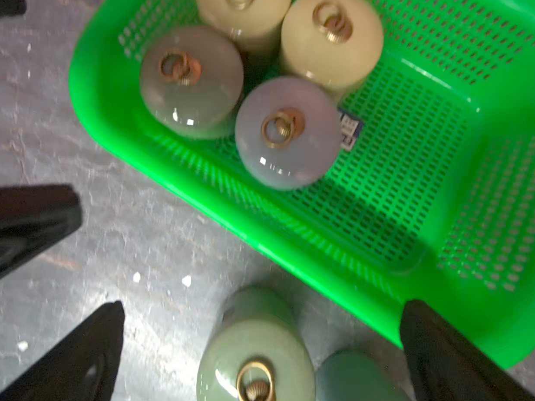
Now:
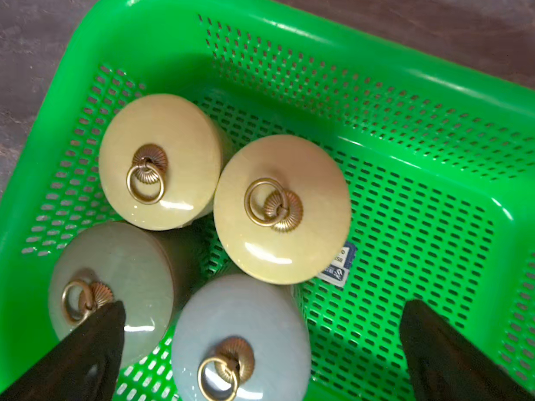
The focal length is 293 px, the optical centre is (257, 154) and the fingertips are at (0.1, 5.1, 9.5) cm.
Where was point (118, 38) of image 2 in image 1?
out of view
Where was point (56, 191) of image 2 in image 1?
[147, 6]
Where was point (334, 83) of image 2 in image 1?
out of view
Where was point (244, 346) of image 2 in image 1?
[298, 114]
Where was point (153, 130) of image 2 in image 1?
out of view
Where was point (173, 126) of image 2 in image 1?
out of view
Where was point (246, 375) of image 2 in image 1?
[297, 133]
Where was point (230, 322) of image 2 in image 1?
[289, 98]
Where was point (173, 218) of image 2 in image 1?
[253, 26]
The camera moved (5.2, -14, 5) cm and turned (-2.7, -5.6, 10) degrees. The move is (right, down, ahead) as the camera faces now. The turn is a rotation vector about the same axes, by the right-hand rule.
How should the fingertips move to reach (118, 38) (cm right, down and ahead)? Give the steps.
Same point in image 1: out of view, so can't triangulate
Depth ≈ 20.7 cm
Right of the camera ≈ -9.8 cm
Down from the camera ≈ -7.7 cm
Offset = (right, down, depth) − fingertips = (-9.8, -7.7, 20.7) − (0.1, 5.1, 9.5) = (-9.9, -12.8, 11.2) cm
Between the fingers? no
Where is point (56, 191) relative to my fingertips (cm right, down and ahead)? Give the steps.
Same point in image 1: (147, 6)
Lens distortion: small, but non-square pixels can throw off triangulation
Depth ≈ 20.5 cm
Right of the camera ≈ -14.1 cm
Down from the camera ≈ 2.4 cm
Offset = (right, down, depth) − fingertips = (-14.1, 2.4, 20.5) − (0.1, 5.1, 9.5) = (-14.2, -2.7, 11.0) cm
Between the fingers? no
